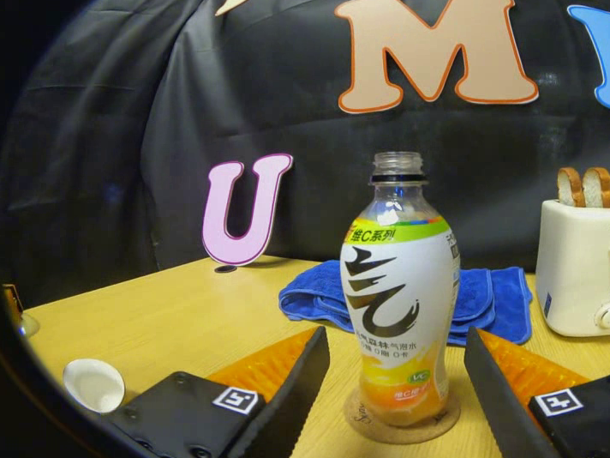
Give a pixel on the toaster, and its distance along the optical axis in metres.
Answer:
(598, 268), 0.136 metres

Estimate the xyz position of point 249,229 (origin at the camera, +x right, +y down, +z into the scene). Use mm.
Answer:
(-133, 2, 643)

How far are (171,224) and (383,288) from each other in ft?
2.676

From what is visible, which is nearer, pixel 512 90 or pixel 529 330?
pixel 529 330

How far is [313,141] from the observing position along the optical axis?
537 millimetres

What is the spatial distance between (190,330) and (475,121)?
586 millimetres

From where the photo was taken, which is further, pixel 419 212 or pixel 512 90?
pixel 512 90

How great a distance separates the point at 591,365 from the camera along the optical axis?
122 mm

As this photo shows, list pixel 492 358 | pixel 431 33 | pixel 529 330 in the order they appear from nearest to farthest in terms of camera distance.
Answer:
pixel 492 358
pixel 529 330
pixel 431 33

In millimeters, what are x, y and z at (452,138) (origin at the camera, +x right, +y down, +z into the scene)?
(253, -187, 410)

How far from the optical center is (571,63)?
0.737ft

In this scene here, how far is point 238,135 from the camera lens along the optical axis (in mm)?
635

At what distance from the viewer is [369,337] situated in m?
0.120

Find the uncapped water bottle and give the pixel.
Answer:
[400,295]

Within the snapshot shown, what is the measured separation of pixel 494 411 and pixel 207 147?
0.772 meters

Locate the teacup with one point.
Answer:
(93, 384)

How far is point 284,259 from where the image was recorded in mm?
654

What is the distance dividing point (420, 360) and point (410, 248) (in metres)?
0.071

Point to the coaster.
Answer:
[403, 435]

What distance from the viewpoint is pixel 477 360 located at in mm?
102

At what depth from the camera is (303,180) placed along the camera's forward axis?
567 millimetres
